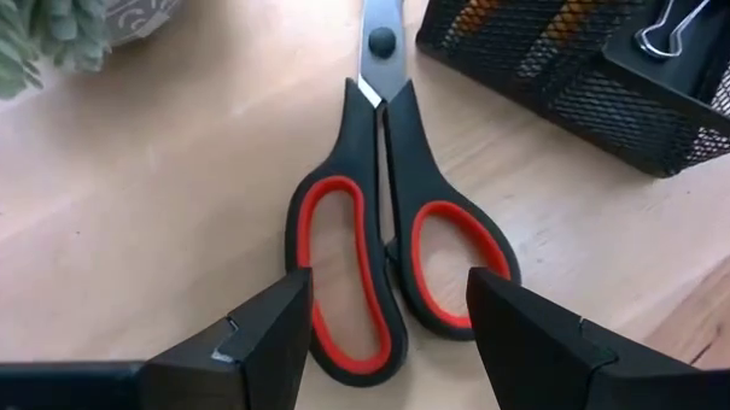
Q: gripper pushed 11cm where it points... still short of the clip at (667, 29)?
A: No
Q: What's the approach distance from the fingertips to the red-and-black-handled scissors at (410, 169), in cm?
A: Approx. 3.9cm
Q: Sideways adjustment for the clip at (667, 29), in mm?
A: 108mm to the right
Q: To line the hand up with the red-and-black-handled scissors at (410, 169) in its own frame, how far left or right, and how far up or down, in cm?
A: 0.7cm to the right, 2.5cm up
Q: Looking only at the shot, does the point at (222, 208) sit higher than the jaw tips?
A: Yes
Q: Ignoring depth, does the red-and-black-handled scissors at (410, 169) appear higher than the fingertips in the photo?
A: Yes
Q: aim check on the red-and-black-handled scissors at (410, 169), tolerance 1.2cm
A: No
